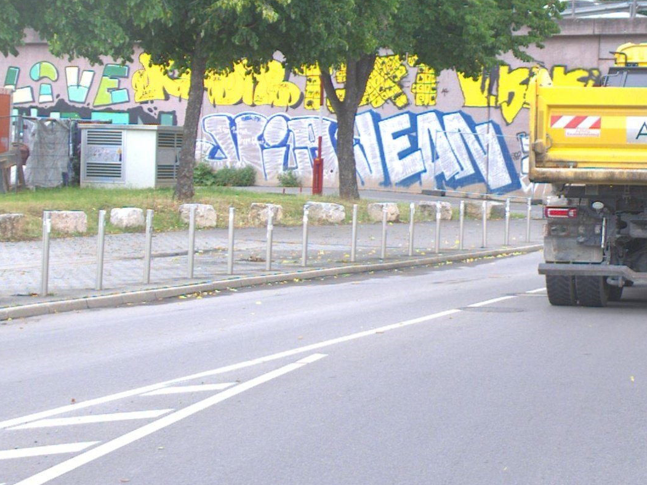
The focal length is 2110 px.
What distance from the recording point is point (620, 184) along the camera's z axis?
2299 centimetres

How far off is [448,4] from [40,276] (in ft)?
80.3

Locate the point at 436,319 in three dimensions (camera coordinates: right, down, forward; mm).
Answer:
(1189, 809, 22241)

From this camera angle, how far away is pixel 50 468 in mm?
10708

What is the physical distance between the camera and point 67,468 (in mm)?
10741

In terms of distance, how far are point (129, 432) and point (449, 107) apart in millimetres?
53770

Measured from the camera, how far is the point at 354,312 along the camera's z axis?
2310 cm

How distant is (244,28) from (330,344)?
2446cm

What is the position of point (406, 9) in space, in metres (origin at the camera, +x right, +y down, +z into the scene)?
(1.74, -4.84, 44.08)

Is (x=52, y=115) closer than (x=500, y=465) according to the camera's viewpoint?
No

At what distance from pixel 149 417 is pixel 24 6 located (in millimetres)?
22665

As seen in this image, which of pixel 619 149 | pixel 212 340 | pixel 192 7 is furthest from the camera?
pixel 192 7

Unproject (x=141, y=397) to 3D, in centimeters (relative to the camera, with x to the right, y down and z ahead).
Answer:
(-121, 103, 1407)

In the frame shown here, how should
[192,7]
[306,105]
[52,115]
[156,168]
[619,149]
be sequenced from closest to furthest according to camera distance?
[619,149] → [192,7] → [156,168] → [52,115] → [306,105]

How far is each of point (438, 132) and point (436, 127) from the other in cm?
17

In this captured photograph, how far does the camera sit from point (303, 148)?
68132 millimetres

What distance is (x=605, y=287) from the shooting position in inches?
940

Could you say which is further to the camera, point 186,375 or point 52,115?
point 52,115

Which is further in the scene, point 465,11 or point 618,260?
point 465,11

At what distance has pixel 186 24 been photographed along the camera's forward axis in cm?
4229

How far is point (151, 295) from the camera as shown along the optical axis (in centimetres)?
2381

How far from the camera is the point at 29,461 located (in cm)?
1101

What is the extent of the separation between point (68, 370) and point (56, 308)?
17.9 ft
